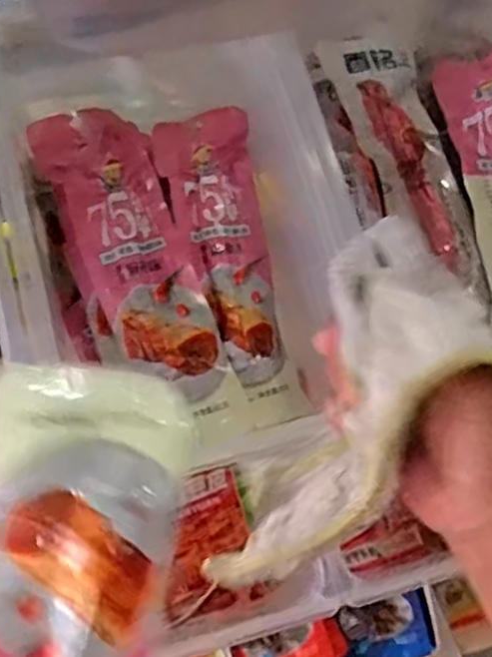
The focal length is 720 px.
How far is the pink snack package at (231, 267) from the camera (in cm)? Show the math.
Edges: (194, 115), (263, 426)
Real span ≈ 23.2 cm
Span in the image = √((263 - 194)² + (426 - 115)²) = 319 px
Distance = focal length × real span / span in the image = 720 × 23.2 / 319 = 52.4 cm
